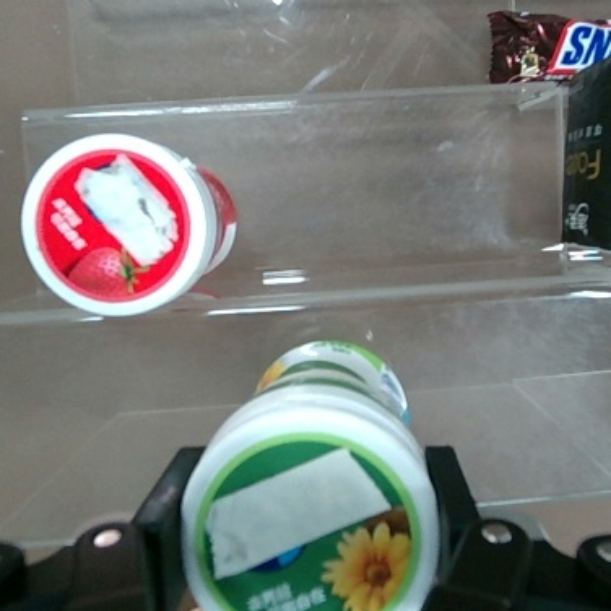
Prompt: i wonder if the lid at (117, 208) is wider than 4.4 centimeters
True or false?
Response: true

